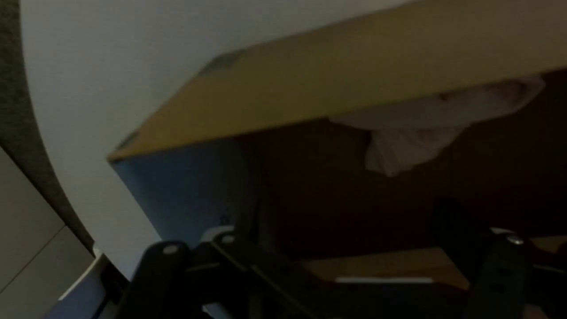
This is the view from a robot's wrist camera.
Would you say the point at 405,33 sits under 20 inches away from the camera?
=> yes
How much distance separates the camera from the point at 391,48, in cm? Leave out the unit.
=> 26.0
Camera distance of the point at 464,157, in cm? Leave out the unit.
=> 45.0
